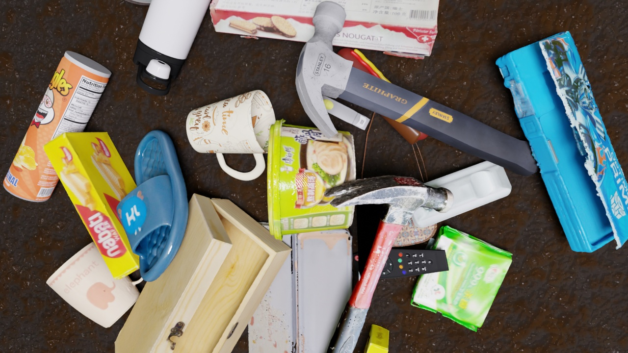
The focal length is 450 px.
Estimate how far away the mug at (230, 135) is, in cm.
59.9
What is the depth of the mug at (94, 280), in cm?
64.3
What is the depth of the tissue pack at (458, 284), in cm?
57.7
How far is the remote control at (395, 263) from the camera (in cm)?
57.8
